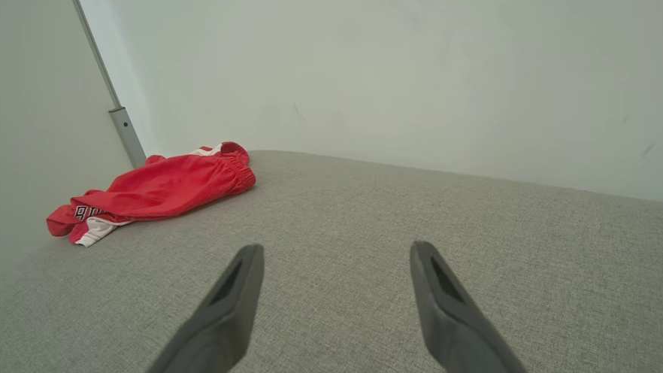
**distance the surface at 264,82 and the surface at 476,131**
0.436m.

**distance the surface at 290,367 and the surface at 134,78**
1.069m.

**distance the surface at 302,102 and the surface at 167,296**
0.515m.

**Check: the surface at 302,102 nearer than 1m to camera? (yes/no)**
Yes.

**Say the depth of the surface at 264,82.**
0.772m.

